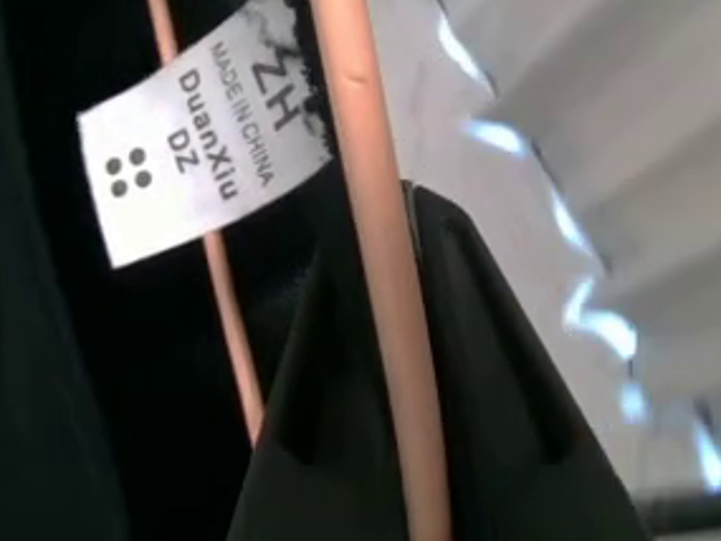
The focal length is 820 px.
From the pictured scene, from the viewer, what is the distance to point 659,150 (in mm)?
1312

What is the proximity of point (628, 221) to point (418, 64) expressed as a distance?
1.534 ft

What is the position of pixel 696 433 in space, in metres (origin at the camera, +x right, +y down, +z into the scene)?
(0.576, 0.278, 1.448)

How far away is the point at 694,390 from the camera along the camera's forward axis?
53.46 inches

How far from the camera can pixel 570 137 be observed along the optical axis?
145.0cm

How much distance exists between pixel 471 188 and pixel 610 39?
34.3 centimetres

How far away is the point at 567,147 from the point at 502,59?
0.202m

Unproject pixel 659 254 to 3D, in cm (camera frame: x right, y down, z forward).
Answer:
(48.7, -2.9, 136.8)

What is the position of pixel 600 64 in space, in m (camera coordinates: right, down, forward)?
(0.386, -0.333, 1.328)

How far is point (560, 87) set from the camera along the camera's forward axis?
139.5cm

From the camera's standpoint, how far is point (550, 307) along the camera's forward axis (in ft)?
4.761

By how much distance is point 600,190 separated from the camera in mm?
1438

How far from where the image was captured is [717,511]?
1.802ft

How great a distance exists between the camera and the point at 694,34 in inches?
46.92

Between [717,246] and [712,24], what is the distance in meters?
0.325

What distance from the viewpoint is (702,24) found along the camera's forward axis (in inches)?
46.17
